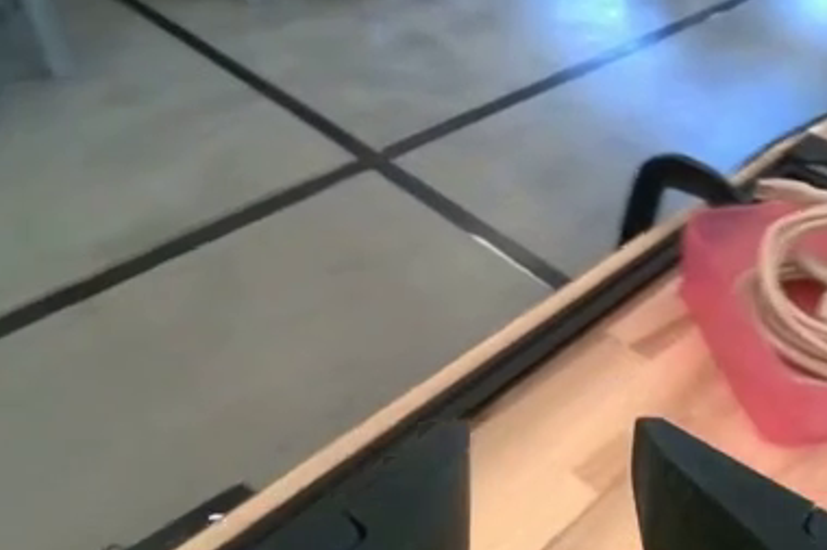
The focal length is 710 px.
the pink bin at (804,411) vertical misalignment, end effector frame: 141 mm down
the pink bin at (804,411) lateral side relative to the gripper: right
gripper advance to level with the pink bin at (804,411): 302 mm
